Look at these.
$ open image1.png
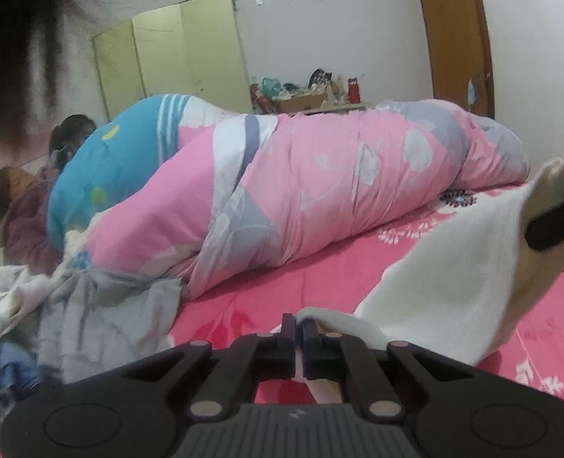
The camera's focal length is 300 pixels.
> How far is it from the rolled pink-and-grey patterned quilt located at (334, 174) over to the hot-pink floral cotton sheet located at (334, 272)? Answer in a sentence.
From the rolled pink-and-grey patterned quilt located at (334, 174) to the hot-pink floral cotton sheet located at (334, 272) it is 203 mm.
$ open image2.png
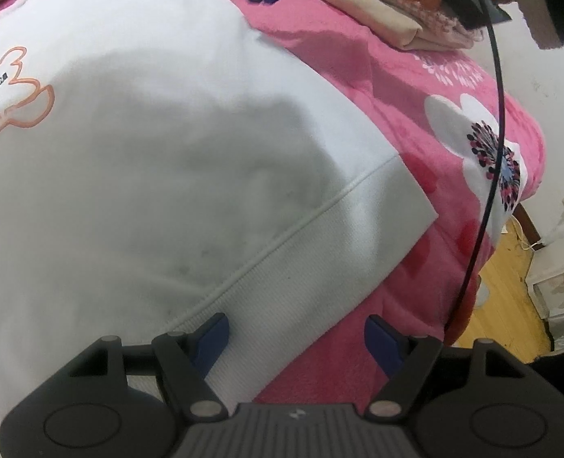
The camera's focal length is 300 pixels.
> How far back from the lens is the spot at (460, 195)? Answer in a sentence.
The spot at (460, 195) appears at a camera distance of 245 mm.
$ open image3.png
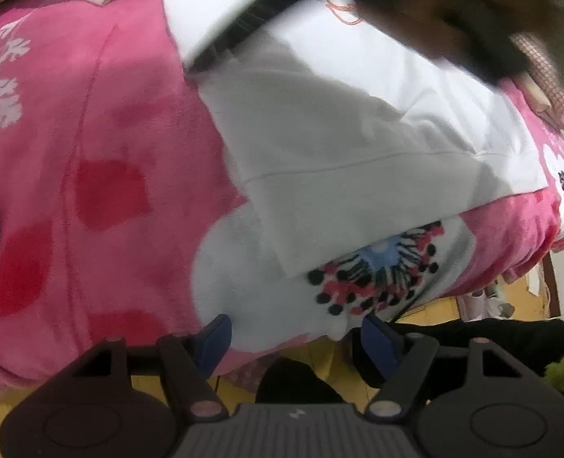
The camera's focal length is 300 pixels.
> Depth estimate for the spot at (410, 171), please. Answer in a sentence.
The spot at (410, 171) sits 245 mm from the camera.
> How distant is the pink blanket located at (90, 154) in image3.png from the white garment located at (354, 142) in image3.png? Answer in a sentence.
A straight line from the white garment located at (354, 142) in image3.png to the pink blanket located at (90, 154) in image3.png would be 192 mm long.
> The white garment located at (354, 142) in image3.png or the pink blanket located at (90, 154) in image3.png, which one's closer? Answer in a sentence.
Comparing how far the pink blanket located at (90, 154) in image3.png and the white garment located at (354, 142) in image3.png are from the camera, the nearer is the pink blanket.
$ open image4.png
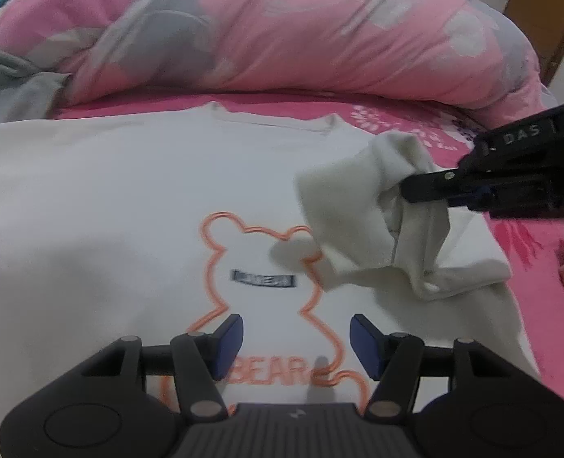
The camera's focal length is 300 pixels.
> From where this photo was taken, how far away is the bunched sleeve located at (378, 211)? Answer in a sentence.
In this image, the depth of the bunched sleeve located at (378, 211) is roughly 194 mm.
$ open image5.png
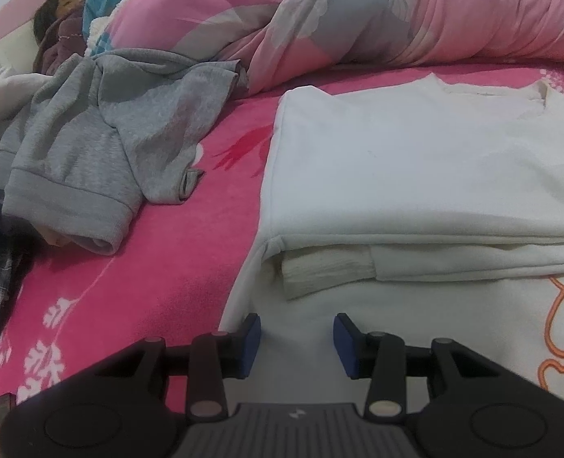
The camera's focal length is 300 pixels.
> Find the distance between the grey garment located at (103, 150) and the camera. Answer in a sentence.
From the look of it, the grey garment located at (103, 150) is 269 mm from the camera.
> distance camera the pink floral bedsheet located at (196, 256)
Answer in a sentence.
The pink floral bedsheet located at (196, 256) lies at roughly 229 mm from the camera.
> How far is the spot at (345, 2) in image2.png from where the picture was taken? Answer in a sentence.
The depth of the spot at (345, 2) in image2.png is 345 mm.
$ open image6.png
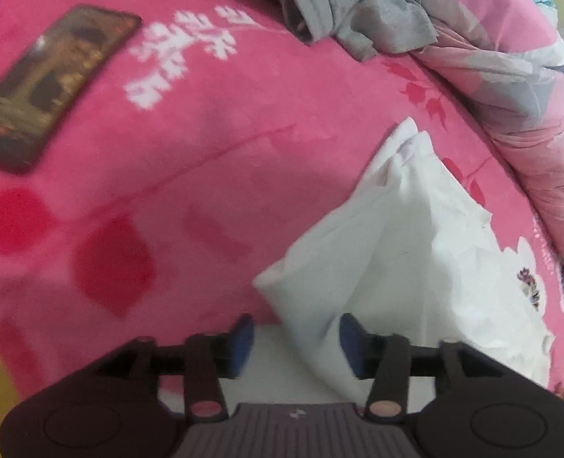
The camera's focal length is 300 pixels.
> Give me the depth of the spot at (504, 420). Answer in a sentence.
From the viewpoint of this photo, the spot at (504, 420) is 44 mm away.
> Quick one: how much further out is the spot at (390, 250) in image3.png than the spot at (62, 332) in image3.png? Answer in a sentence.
The front-to-back separation from the spot at (62, 332) in image3.png back to the spot at (390, 250) in image3.png is 86 mm.
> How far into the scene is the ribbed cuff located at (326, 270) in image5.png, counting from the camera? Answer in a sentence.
Relative to the camera, the ribbed cuff located at (326, 270) in image5.png sits at a depth of 177 mm.
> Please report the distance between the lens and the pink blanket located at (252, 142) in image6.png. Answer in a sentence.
Seen from the camera, the pink blanket located at (252, 142) in image6.png lies at a depth of 215 mm.
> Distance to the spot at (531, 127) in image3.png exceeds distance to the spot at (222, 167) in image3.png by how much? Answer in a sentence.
The distance from the camera to the spot at (531, 127) in image3.png exceeds that to the spot at (222, 167) in image3.png by 232 mm.
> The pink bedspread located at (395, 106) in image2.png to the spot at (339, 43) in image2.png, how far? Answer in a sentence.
Taking depth into account, the pink bedspread located at (395, 106) in image2.png and the spot at (339, 43) in image2.png are 106 mm apart.
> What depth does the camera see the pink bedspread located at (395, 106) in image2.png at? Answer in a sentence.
The distance between the lens and the pink bedspread located at (395, 106) in image2.png is 279 mm.
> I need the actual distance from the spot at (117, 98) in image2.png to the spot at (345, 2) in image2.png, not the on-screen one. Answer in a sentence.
The straight-line distance between the spot at (117, 98) in image2.png and the spot at (345, 2) in image2.png is 342 mm.
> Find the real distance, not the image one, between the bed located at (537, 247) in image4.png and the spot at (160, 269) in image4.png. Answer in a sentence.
The distance of the bed located at (537, 247) in image4.png from the spot at (160, 269) in image4.png is about 505 mm.
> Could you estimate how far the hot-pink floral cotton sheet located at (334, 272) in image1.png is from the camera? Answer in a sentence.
The hot-pink floral cotton sheet located at (334, 272) in image1.png is at a depth of 610 mm.
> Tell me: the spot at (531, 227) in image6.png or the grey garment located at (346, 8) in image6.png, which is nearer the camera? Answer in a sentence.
Of the grey garment located at (346, 8) in image6.png and the spot at (531, 227) in image6.png, the one nearer the lens is the grey garment located at (346, 8) in image6.png.
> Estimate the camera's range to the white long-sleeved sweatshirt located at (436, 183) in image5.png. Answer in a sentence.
Seen from the camera, the white long-sleeved sweatshirt located at (436, 183) in image5.png lies at a depth of 191 mm.
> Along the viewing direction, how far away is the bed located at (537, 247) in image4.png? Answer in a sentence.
Along the camera's viewing axis, the bed located at (537, 247) in image4.png is 353 mm out.
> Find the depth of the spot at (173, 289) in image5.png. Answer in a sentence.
The camera is separated from the spot at (173, 289) in image5.png by 213 mm.
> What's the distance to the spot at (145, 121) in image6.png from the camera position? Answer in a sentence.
The depth of the spot at (145, 121) in image6.png is 179 mm.
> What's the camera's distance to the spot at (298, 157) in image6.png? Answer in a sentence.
The spot at (298, 157) in image6.png lies at roughly 231 mm from the camera.
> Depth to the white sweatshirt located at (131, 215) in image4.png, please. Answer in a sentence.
The distance from the camera to the white sweatshirt located at (131, 215) in image4.png is 242 mm.
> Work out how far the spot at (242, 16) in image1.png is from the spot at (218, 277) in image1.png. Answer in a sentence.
The Euclidean distance from the spot at (242, 16) in image1.png to the spot at (218, 277) in image1.png measures 2152 mm.
